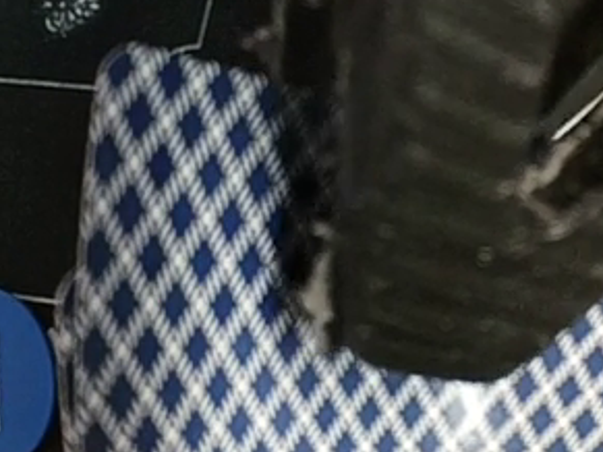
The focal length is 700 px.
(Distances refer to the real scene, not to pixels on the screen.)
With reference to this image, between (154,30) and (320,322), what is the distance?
14.7 centimetres

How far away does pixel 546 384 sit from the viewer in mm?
58

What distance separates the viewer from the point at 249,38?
0.582 ft

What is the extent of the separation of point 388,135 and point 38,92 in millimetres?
171

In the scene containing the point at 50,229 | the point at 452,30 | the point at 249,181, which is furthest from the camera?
the point at 50,229

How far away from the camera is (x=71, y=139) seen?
18.2 centimetres

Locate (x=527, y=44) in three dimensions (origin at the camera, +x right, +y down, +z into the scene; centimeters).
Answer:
(1.2, -1.0, 3.5)

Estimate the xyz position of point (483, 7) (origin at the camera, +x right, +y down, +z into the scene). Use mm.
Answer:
(9, -11, 34)

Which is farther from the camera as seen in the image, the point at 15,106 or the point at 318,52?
the point at 15,106

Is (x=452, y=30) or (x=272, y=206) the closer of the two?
(x=452, y=30)

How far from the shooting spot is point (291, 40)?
0.196 feet

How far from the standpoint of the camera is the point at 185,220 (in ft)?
0.179

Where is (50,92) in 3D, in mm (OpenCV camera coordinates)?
(-71, -36, 185)

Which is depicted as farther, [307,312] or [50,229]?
[50,229]

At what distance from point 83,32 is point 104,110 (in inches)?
5.82

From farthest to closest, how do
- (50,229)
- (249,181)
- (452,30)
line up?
(50,229) > (249,181) > (452,30)

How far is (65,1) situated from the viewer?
0.623 feet

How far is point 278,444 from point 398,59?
0.034 m

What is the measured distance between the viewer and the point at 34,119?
0.185 metres

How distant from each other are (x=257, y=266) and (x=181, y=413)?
1.4 cm

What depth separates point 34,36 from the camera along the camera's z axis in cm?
19.0

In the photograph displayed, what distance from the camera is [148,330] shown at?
55 millimetres
